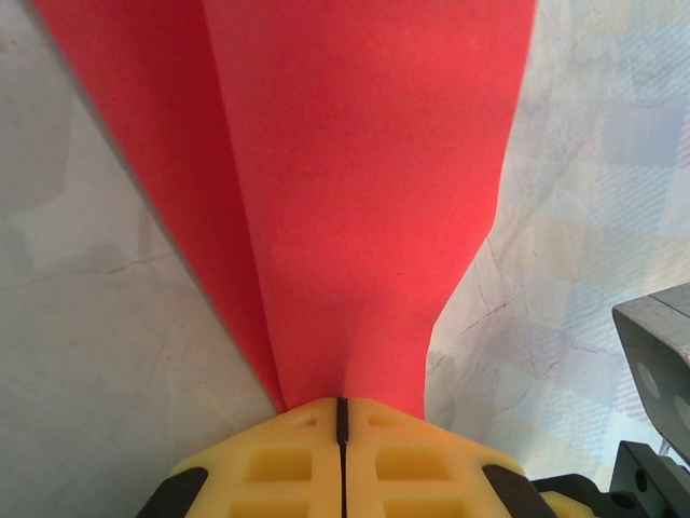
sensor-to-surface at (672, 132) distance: 9.2 in.
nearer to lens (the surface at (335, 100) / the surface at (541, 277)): The surface at (335, 100).
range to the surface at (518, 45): 4.4 in.
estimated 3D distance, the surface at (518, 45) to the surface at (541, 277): 3.2 in.
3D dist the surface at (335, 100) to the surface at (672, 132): 9.7 in.
